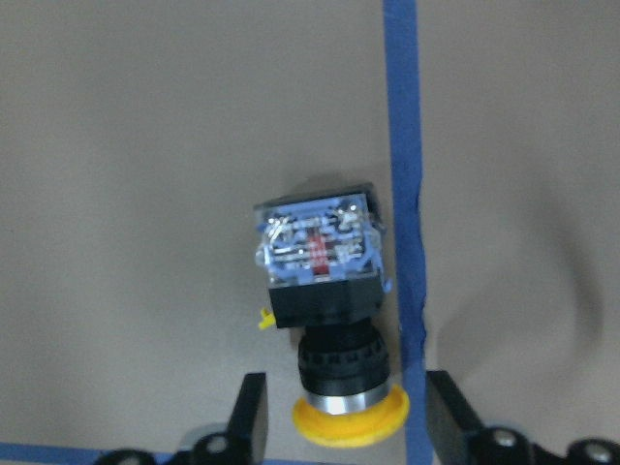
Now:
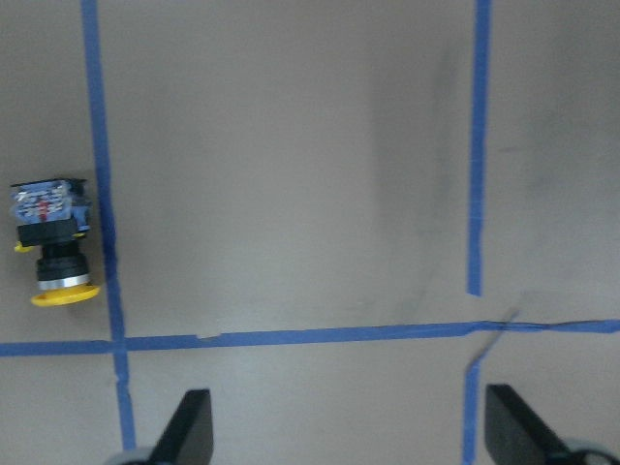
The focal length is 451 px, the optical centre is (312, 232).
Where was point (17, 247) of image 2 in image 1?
[263, 325]
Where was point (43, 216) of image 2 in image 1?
[322, 270]
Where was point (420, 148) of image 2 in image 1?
out of view
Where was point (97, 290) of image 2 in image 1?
[408, 405]
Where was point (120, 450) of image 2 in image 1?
out of view
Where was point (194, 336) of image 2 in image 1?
out of view
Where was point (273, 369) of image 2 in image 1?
out of view
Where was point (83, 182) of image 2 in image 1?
[382, 194]
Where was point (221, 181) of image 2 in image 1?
out of view
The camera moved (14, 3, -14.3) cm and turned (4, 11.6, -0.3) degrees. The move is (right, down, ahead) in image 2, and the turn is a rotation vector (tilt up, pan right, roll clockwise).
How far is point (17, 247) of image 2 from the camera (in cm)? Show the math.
Match in image 1: (263, 325)
Lens distortion: small
Without the rotation = (263, 325) rotated by (-4, -11.6, 0.3) degrees = (165, 363)
Shift in x = 165 - 17 = 148 px
Pixels from centre = 165 - 312 = -147 px
Depth = (focal length * move right - pixels from centre * move ahead) / shift = (451 * 14 - (-147) * (-14.3)) / 148 = (6314 - 2102.1) / 148 = 4211.9 / 148 = 28.5 cm
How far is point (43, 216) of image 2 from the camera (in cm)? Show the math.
Match in image 1: (322, 270)
Lens distortion: small
Without the rotation = (322, 270) rotated by (-4, -11.6, 0.3) degrees = (229, 303)
Shift in x = 229 - 43 = 186 px
Pixels from centre = 229 - 312 = -83 px
Depth = (focal length * move right - pixels from centre * move ahead) / shift = (451 * 14 - (-83) * (-14.3)) / 186 = (6314 - 1186.9) / 186 = 5127.1 / 186 = 27.6 cm
